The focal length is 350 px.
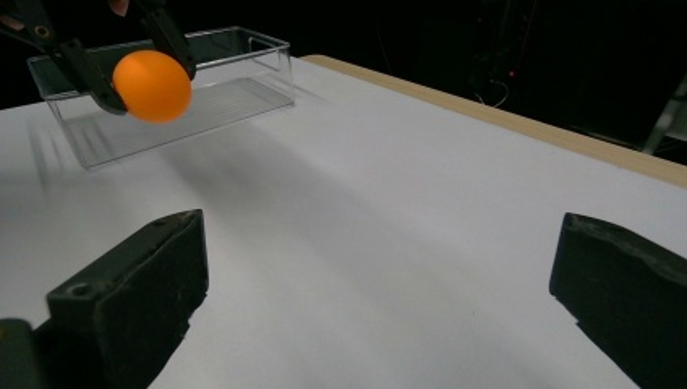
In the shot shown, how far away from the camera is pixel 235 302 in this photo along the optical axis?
0.22 metres

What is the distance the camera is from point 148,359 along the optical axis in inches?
2.48

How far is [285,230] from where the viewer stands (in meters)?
0.27

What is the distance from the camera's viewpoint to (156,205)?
0.30m

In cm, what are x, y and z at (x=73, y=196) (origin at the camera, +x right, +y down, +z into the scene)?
(-24.5, 0.2, 31.8)

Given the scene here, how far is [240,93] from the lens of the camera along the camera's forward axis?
0.52m

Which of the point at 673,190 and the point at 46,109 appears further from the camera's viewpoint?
the point at 46,109

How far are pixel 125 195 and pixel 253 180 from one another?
115 millimetres

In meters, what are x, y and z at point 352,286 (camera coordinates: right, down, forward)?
(0.006, 0.059, 0.227)

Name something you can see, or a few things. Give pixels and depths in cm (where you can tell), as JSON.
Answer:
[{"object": "ball", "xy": [151, 85], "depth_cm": 18.8}, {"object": "clear plastic tray", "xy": [243, 60]}]

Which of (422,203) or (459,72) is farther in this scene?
(459,72)

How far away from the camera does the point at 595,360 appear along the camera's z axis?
7.20 inches

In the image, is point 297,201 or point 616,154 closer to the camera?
point 297,201

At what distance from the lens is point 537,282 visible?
0.23 m

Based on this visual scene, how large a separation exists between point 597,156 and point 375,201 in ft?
0.85

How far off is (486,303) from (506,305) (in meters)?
0.01

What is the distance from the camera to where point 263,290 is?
0.23 metres

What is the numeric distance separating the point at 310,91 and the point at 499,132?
0.27m
